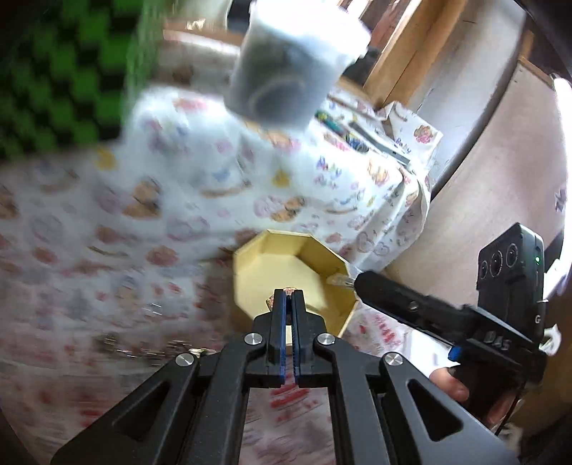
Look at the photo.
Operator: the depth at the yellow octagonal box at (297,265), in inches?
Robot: That's 10.4in.
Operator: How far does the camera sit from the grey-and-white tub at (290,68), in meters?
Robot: Maybe 0.117m.
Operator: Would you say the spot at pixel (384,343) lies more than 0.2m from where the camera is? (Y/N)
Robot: Y.
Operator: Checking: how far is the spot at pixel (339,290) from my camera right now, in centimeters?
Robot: It's roughly 23.7cm from the lens.
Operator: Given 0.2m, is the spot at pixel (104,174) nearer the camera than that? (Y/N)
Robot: Y.
